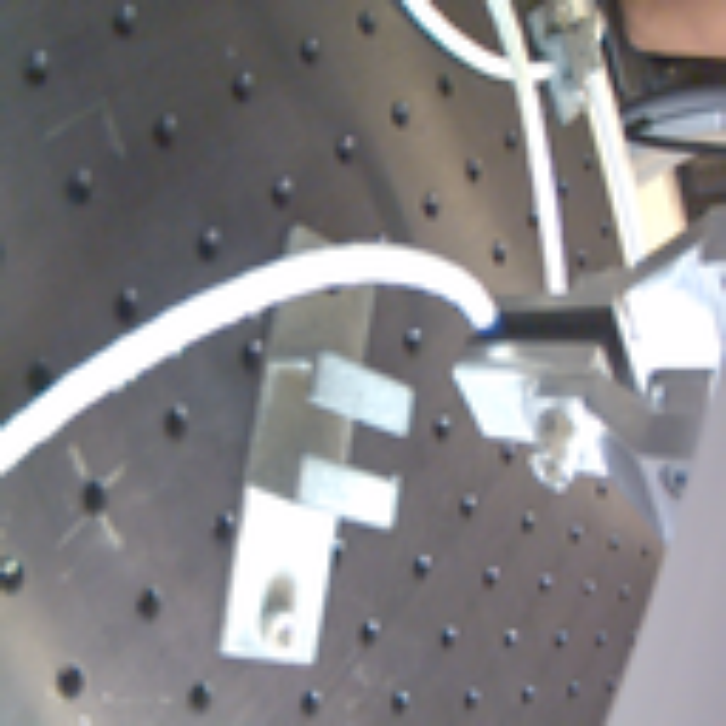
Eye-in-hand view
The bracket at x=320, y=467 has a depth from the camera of 13cm.
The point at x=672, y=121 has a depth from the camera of 62cm.
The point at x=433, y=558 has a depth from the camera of 19cm.
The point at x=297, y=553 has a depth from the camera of 16cm.
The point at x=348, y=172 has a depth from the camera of 17cm.
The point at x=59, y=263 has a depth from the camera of 13cm.
